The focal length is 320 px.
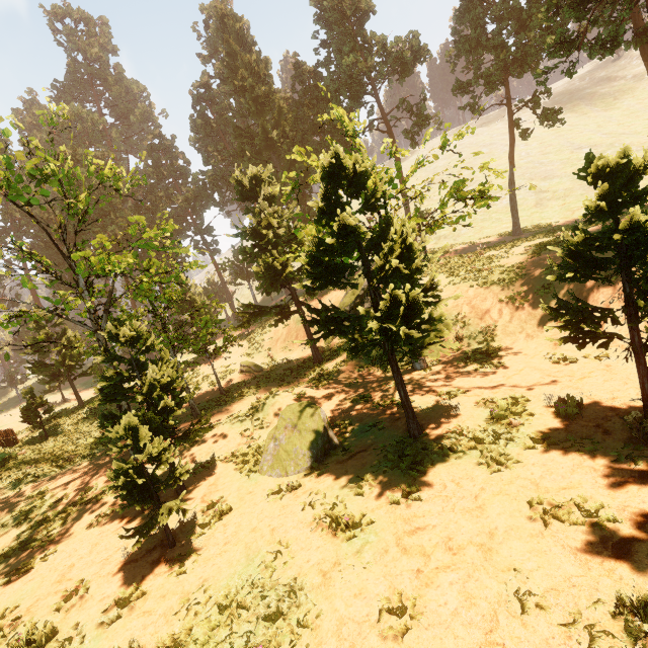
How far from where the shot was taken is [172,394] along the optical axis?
11.1 m

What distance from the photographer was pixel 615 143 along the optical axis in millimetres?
43625

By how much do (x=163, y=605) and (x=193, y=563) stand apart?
99 cm

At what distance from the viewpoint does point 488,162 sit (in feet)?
44.8

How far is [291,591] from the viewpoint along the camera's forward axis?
19.7ft

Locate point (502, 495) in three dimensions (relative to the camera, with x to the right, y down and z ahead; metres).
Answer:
(3.74, 3.59, 6.78)

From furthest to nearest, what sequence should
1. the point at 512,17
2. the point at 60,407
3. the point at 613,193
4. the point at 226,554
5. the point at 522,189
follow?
1. the point at 522,189
2. the point at 60,407
3. the point at 512,17
4. the point at 226,554
5. the point at 613,193

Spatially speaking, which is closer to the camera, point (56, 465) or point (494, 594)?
point (494, 594)

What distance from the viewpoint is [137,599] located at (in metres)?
6.98

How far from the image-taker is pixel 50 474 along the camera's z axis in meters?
15.4

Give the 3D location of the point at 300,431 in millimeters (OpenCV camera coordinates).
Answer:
(-823, 3731, 11211)

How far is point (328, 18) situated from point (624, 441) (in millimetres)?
40852

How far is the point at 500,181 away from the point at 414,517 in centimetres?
5266

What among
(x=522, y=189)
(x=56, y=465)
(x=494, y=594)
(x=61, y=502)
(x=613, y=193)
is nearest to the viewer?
(x=494, y=594)

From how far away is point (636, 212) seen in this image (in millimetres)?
6062

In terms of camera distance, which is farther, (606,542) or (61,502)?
(61,502)

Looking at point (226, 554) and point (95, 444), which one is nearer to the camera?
point (226, 554)

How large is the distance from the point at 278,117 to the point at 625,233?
3898 cm

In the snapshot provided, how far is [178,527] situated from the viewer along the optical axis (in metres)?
9.15

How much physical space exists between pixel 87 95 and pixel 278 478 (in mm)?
83151

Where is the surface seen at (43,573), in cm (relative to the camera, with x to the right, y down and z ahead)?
(-785, 697, 905)

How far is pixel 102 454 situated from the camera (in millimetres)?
16203

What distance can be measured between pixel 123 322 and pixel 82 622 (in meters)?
7.70
